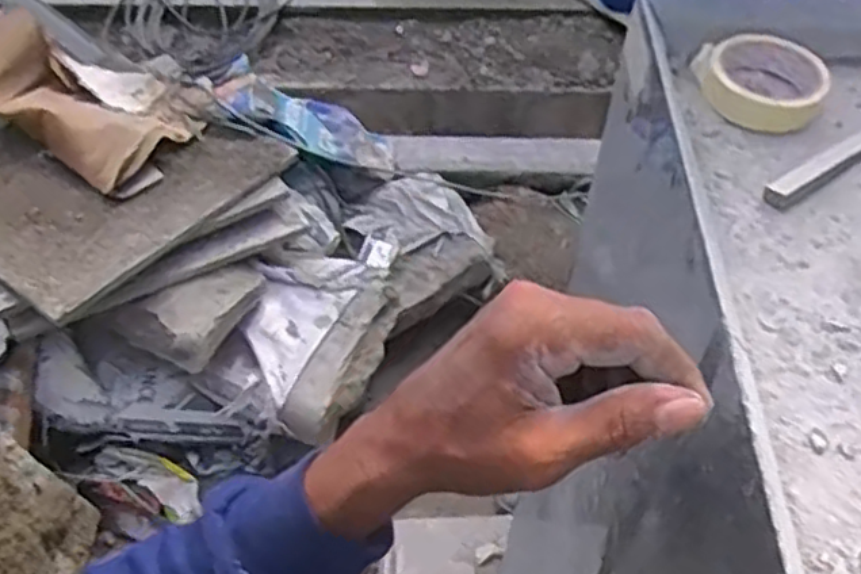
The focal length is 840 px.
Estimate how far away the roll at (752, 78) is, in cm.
69.1
